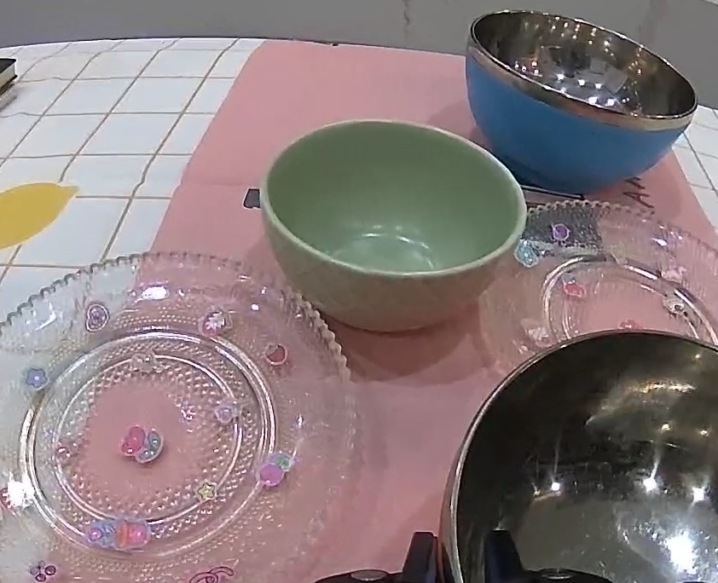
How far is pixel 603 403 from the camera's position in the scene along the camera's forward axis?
168 mm

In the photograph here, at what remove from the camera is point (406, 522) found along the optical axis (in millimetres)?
192

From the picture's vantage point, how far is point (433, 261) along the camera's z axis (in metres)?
0.264

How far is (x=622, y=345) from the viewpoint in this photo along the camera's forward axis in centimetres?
16.4

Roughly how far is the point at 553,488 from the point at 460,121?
26.6 cm

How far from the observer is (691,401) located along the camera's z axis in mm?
167

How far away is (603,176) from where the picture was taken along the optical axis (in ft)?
1.006

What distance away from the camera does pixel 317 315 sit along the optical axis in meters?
0.232

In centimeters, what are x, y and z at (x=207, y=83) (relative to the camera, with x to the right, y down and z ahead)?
(-10.1, -13.6, 39.1)

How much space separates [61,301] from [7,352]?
0.100 feet

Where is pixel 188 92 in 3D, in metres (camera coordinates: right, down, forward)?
(-0.110, -0.128, 0.381)

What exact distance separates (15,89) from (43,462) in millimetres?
310

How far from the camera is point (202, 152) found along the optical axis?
0.331 metres

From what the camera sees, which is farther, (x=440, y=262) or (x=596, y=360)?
(x=440, y=262)

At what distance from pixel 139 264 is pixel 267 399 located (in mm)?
84

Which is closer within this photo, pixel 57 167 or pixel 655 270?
pixel 655 270

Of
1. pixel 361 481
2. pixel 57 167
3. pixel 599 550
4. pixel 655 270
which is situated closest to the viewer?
pixel 599 550

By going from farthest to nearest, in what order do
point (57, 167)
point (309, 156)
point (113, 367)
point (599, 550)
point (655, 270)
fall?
point (57, 167) > point (655, 270) > point (309, 156) > point (113, 367) > point (599, 550)

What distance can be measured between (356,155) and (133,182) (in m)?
0.123

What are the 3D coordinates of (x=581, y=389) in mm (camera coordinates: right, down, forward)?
(61, 26, 165)

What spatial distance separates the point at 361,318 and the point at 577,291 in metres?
0.108

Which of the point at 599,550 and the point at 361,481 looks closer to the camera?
the point at 599,550

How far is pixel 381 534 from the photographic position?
0.189 m
